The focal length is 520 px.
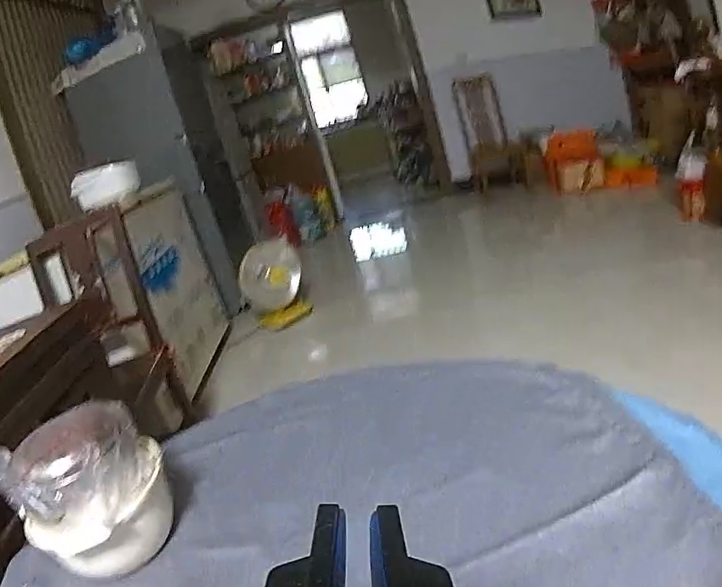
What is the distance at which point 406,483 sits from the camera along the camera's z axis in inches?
19.95

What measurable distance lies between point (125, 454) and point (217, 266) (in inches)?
93.35

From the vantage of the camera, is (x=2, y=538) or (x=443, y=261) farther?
(x=443, y=261)

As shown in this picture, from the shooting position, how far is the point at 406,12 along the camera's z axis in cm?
384.3

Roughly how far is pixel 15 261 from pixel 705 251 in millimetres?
3007

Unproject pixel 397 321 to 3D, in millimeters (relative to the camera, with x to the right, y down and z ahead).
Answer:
(165, 124, 2357)

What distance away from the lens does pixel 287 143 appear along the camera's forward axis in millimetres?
4270

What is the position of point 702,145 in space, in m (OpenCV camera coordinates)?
(1.947, -0.935, 2.475)

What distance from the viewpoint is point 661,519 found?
0.359 metres

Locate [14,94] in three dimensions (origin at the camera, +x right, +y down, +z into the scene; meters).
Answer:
(-1.682, -1.070, 2.054)

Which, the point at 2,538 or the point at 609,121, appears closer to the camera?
the point at 2,538

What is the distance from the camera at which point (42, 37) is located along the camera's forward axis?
2.348 m

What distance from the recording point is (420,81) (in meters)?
4.074

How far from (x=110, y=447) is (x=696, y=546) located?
1.784 ft

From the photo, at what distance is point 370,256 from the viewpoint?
3334 millimetres

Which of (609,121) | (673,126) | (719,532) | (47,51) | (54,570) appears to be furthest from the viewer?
(609,121)

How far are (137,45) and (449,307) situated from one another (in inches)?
82.72

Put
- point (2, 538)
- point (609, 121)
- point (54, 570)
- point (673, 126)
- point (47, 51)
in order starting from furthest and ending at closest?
point (609, 121) > point (673, 126) > point (47, 51) > point (2, 538) > point (54, 570)

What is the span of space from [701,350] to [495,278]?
1.148 metres

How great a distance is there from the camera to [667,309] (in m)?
1.841

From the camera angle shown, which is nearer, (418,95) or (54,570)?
(54,570)

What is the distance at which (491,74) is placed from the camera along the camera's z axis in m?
4.008

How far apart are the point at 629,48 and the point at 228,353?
13.646 ft
